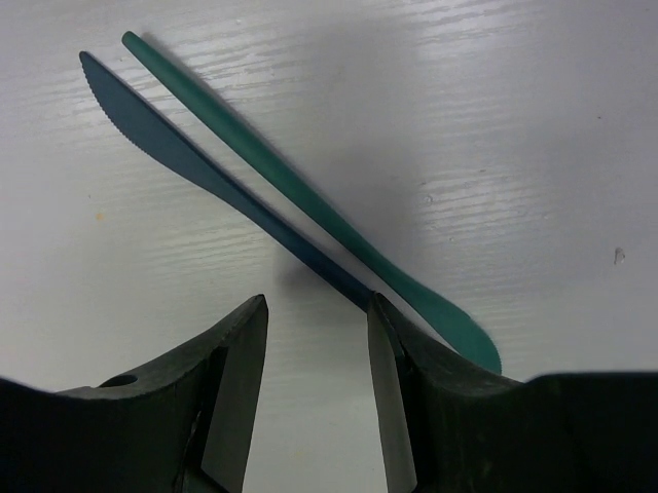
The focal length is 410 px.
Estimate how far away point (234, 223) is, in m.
0.157
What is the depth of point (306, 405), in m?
0.194
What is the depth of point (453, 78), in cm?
13.0
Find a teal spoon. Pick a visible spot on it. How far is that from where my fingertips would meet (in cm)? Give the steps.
Where the fingertips would meet: at (316, 302), depth ≈ 14.9 cm
Teal spoon: at (453, 324), depth ≈ 16.5 cm
Forward = object depth − fingertip depth = 16.5 − 14.9 = 1.6 cm
Right of the fingertips ≈ 5.5 cm
Down from the fingertips ≈ 1.1 cm
Distance = √(forward² + right² + down²) = √(1.6² + 5.5² + 1.1²) = 5.8 cm
